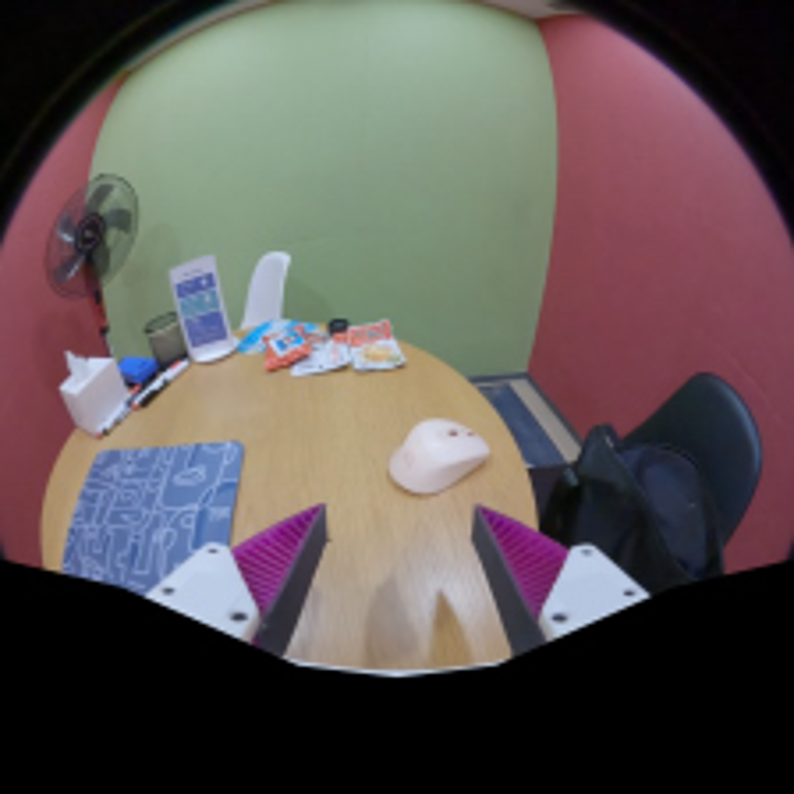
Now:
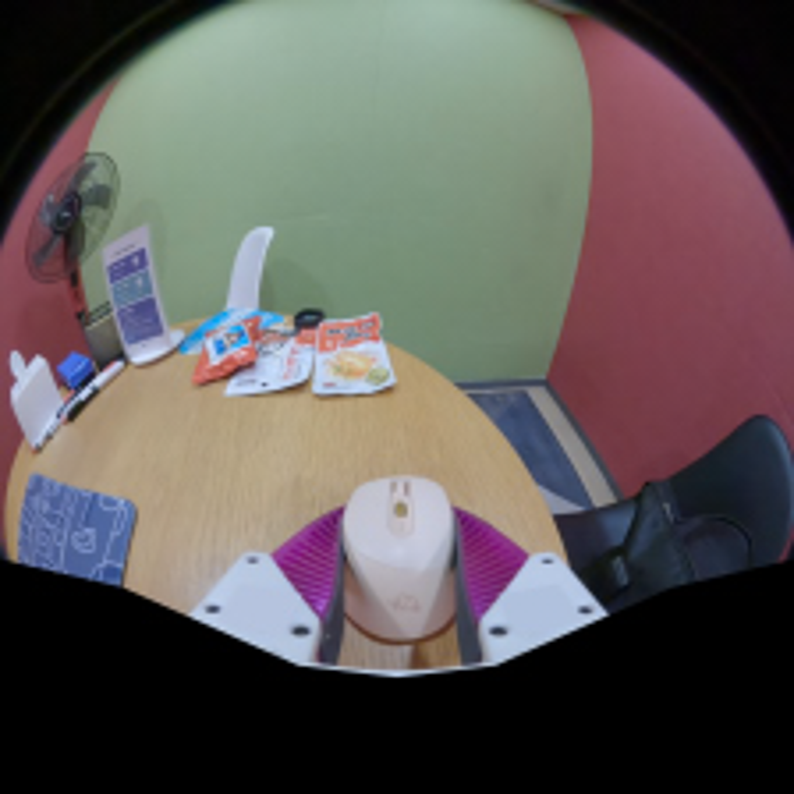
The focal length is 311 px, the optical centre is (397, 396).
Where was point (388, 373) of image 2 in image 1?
[399, 356]
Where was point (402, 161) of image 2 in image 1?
[389, 188]
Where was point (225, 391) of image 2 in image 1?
[291, 373]
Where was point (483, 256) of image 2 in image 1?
[463, 267]
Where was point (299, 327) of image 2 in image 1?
[332, 332]
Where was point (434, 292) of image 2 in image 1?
[421, 301]
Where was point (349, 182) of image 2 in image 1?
[345, 209]
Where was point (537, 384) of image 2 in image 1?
[518, 377]
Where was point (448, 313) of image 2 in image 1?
[435, 318]
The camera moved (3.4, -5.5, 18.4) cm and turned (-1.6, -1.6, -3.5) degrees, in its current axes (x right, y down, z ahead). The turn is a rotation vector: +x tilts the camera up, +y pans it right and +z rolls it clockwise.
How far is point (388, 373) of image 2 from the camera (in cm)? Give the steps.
Match in image 1: (399, 356)
Lens distortion: small
Without the rotation = (399, 356) rotated by (1.6, 1.6, 3.5) degrees = (410, 348)
Parallax in y = 348 - 373 = -25 px
Pixels from centre = 348 - 396 = -48 px
Depth = (focal length * move down - pixels from centre * move ahead) / parallax = (311 * (-5.5) - (-48) * 18.4) / (-25) = (-1710.5 - (-883.2)) / (-25) = -827.3 / (-25) = 33.1 cm
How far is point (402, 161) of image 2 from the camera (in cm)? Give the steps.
Match in image 1: (389, 188)
Lens distortion: too large to triangulate
Depth: about 84.7 cm
